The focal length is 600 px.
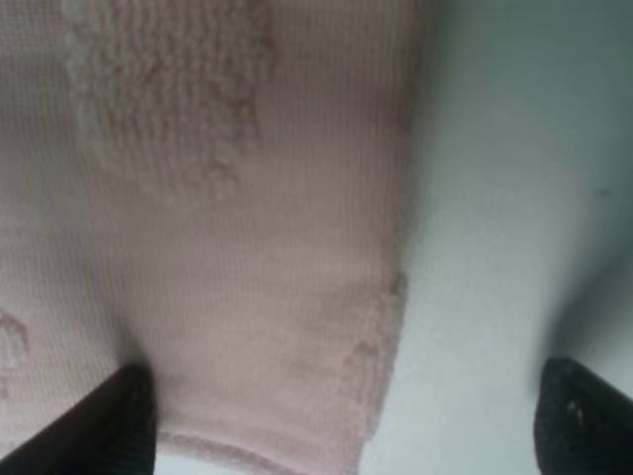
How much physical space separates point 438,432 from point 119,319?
6.8 cm

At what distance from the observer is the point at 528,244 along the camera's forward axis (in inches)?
4.08

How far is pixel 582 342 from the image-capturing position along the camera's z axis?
11.4cm

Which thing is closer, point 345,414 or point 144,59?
point 144,59

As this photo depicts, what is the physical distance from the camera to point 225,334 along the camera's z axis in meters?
0.109

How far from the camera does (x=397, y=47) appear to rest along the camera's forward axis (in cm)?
8.5

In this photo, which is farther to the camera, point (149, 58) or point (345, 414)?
point (345, 414)

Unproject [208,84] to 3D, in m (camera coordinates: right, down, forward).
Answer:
(-0.015, -0.021, 0.085)

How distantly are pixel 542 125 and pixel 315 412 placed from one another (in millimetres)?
67

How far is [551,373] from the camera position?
10.2cm

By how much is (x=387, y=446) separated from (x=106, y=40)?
0.095 meters

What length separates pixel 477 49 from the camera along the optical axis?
88 millimetres

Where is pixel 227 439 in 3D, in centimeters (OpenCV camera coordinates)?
(-1.8, 4.1, 12.2)

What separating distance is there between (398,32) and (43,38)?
0.049 meters

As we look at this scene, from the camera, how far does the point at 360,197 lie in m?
0.095

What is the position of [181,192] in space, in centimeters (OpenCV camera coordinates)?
(-2.1, -0.7, 9.4)

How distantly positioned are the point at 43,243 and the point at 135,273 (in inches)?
0.61

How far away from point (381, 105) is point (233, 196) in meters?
0.027

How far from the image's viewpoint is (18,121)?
0.294 ft

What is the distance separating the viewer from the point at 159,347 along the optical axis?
11.1 cm
